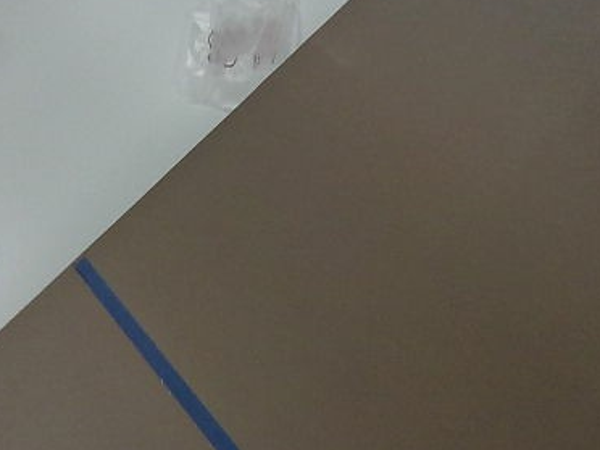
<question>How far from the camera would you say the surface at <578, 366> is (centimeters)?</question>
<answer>roughly 38.4 centimeters</answer>
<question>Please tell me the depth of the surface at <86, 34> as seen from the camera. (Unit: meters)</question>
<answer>roughly 0.684 meters</answer>
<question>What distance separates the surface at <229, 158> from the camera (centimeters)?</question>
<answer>roughly 48.6 centimeters</answer>
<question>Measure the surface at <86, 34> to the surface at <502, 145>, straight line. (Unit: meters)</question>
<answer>roughly 0.418 meters</answer>
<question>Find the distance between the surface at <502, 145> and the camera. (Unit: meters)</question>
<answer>roughly 0.440 meters</answer>
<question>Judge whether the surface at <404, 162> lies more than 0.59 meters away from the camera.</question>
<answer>nope</answer>
